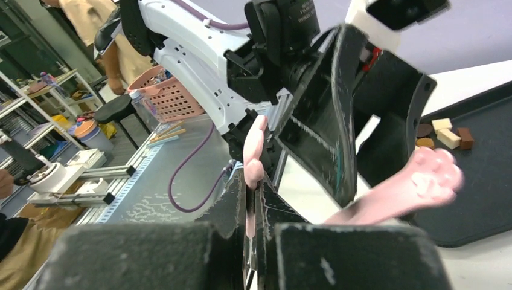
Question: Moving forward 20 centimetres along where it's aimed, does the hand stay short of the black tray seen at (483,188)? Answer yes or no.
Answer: no

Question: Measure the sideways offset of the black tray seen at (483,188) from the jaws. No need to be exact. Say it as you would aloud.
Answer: right by thirty-four centimetres

